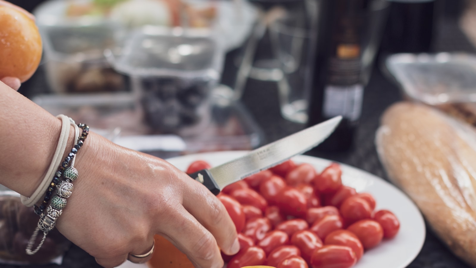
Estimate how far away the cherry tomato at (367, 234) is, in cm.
73.8
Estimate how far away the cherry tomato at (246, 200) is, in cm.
78.2
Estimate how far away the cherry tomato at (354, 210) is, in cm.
76.1
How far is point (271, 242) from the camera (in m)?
0.74
